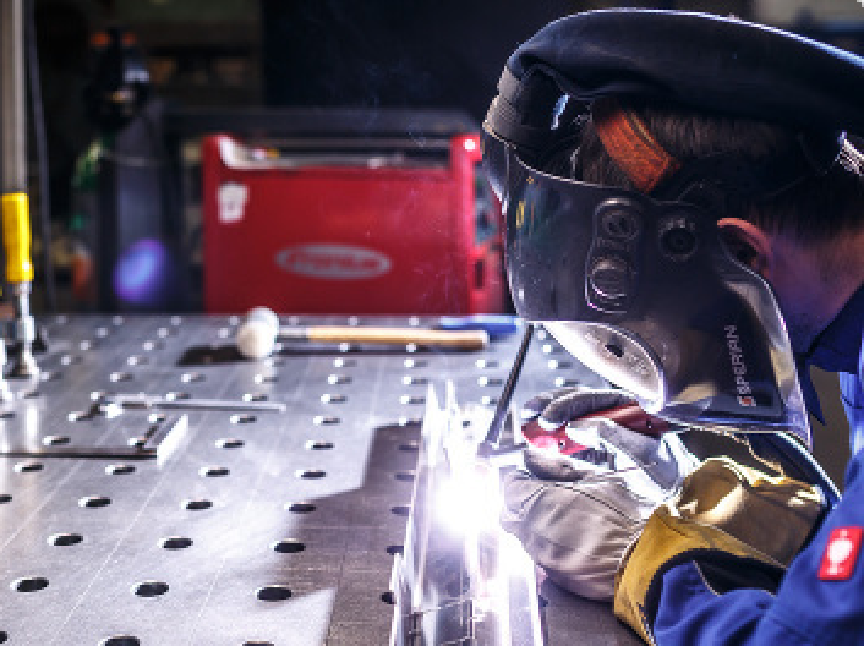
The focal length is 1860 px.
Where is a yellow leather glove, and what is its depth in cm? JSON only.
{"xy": [718, 537], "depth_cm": 137.1}
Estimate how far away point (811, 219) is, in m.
1.327
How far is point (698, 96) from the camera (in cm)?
128.4
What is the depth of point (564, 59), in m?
1.332
